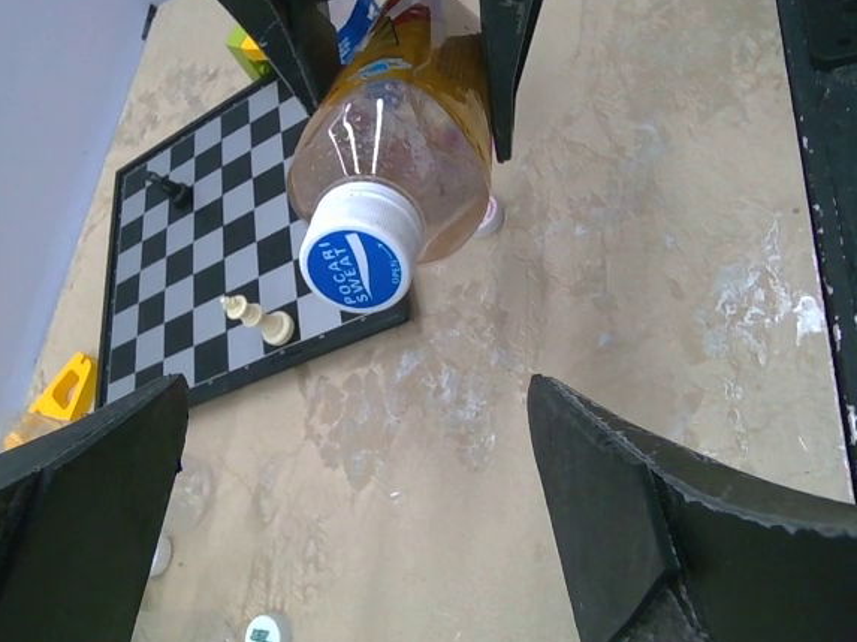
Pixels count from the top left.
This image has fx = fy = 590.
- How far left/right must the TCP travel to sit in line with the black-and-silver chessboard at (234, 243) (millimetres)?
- 123 millimetres to the left.
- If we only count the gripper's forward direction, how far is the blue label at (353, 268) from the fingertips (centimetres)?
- Roughly 2.4 centimetres.
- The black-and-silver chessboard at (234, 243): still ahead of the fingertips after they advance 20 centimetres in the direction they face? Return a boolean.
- True
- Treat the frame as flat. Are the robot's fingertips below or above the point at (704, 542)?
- Above.
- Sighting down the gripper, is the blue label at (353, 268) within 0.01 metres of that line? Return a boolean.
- False
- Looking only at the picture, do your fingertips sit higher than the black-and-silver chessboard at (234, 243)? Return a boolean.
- False.
